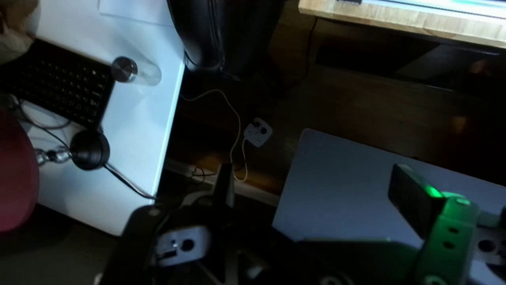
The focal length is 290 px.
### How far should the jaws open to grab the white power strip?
I'd put it at 0.105 m.

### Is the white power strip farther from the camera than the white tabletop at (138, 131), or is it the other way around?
The farther one is the white power strip.

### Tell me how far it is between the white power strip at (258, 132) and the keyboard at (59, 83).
Somewhere around 0.773 m.

